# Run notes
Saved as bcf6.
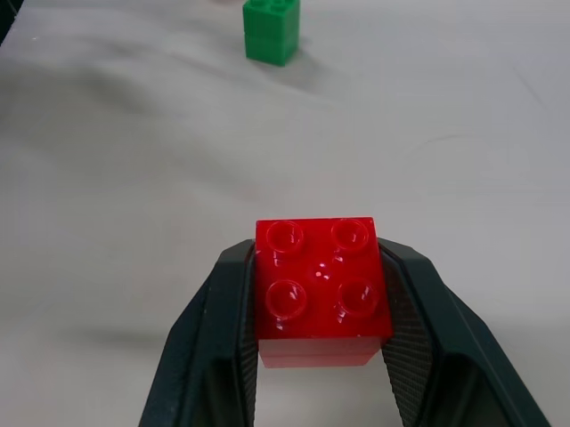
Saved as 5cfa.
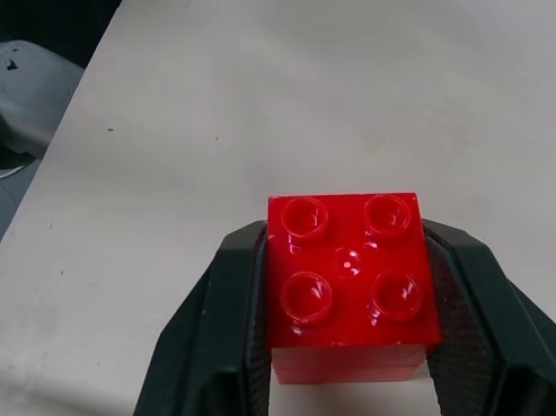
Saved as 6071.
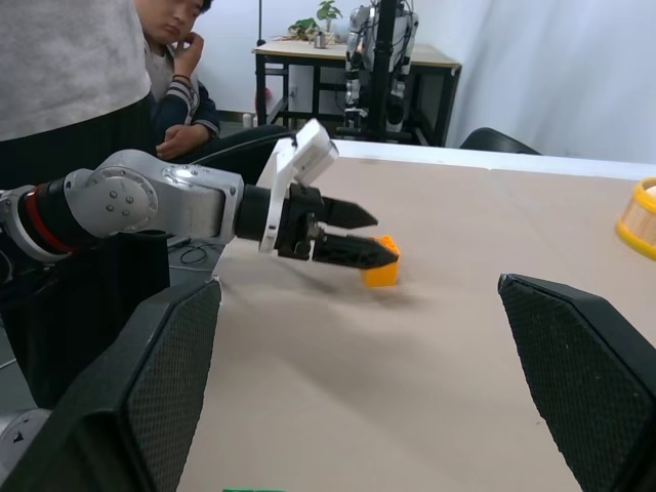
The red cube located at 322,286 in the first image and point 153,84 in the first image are 215 millimetres apart.
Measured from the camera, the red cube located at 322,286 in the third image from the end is 80 millimetres away.
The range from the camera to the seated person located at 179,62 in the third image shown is 1189 millimetres.
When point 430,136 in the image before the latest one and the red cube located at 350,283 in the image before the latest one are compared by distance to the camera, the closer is the red cube located at 350,283 in the image before the latest one.
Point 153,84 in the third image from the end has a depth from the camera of 240 millimetres.
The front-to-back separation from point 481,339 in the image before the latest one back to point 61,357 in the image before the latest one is 48 millimetres.
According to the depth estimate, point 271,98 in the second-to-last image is 151 millimetres from the camera.
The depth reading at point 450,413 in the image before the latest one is 74 millimetres.
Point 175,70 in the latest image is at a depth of 1185 millimetres.
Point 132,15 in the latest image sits 575 millimetres from the camera.
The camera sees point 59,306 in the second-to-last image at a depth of 117 millimetres.
